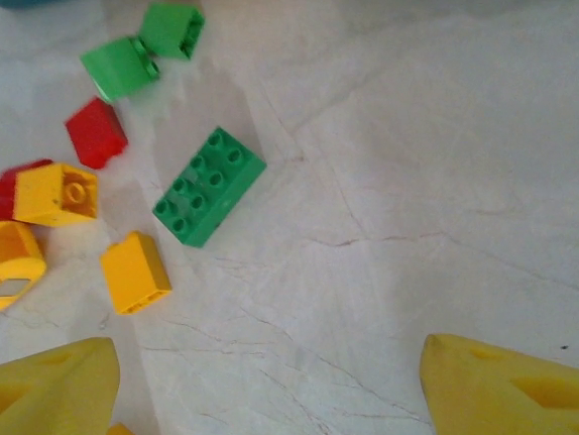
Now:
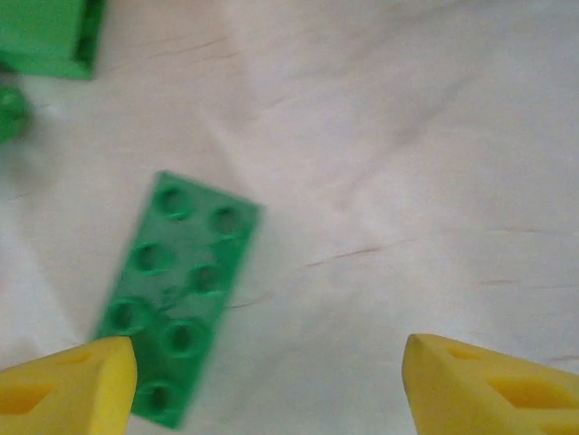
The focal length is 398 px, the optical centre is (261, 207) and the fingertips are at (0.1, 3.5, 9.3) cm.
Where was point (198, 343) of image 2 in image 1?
[203, 205]
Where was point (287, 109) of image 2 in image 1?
[277, 79]
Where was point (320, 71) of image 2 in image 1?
[300, 59]
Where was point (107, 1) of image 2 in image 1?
[204, 22]
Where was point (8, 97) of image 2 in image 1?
[149, 66]
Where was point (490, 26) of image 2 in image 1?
[407, 37]
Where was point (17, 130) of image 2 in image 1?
[152, 82]
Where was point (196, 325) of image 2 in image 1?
[204, 195]
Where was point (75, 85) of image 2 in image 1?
[182, 63]
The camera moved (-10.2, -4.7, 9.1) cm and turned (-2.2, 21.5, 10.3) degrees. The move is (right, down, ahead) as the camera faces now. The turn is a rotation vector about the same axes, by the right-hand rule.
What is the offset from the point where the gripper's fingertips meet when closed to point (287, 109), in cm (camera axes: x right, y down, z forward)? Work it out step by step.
Same point in image 1: (277, 79)
Lens distortion: small
Without the rotation = (277, 79) rotated by (2.2, -21.5, -10.3) degrees = (95, 66)
Parallax in x = 95 - 287 = -192 px
Pixels from centre = 95 - 261 = -166 px
Depth = (focal length * move right - pixels from centre * move ahead) / parallax = (398 * (-10.2) - (-166) * 9.1) / (-192) = (-4059.6 - (-1510.6)) / (-192) = -2549 / (-192) = 13.3 cm
Right of the camera = (x - centre x) * depth / focal length = (287 - 261) * 13.3 / 398 = 0.9 cm
Down from the camera = (y - centre y) * depth / focal length = (109 - 207) * 13.3 / 398 = -3.3 cm
From the fingertips = (right, down, depth) - fingertips = (0.9, -3.3, 13.3) - (0.1, 3.5, 9.3) = (0.8, -6.8, 4.0) cm
Would the fingertips close on that exact spot? no
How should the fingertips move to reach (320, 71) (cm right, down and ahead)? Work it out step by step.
Same point in image 1: (300, 59)
Lens distortion: small
Without the rotation = (300, 59) rotated by (2.2, -21.5, -10.3) degrees = (117, 43)
Parallax in x = 117 - 320 = -203 px
Pixels from centre = 117 - 261 = -144 px
Depth = (focal length * move right - pixels from centre * move ahead) / parallax = (398 * (-10.2) - (-144) * 9.1) / (-203) = (-4059.6 - (-1310.4)) / (-203) = -2749.2 / (-203) = 13.5 cm
Right of the camera = (x - centre x) * depth / focal length = (320 - 261) * 13.5 / 398 = 2.0 cm
Down from the camera = (y - centre y) * depth / focal length = (71 - 207) * 13.5 / 398 = -4.6 cm
From the fingertips = (right, down, depth) - fingertips = (2.0, -4.6, 13.5) - (0.1, 3.5, 9.3) = (1.9, -8.1, 4.2) cm
Would the fingertips close on that exact spot? no
